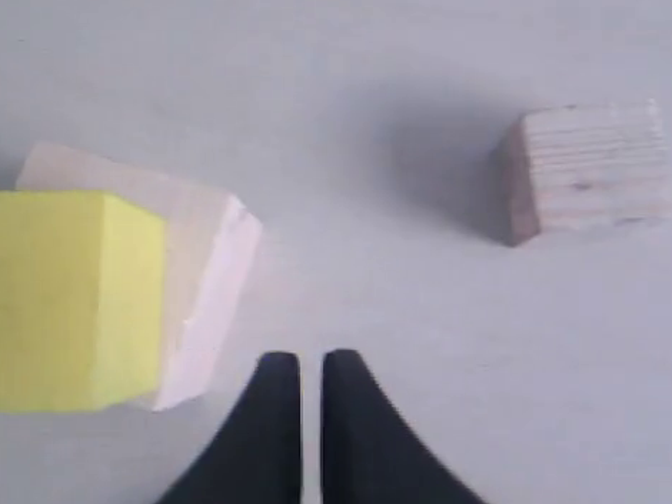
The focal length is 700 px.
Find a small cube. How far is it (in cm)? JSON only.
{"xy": [585, 167], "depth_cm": 27.3}
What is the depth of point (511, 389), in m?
0.308
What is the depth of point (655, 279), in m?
0.310
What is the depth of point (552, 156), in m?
0.275
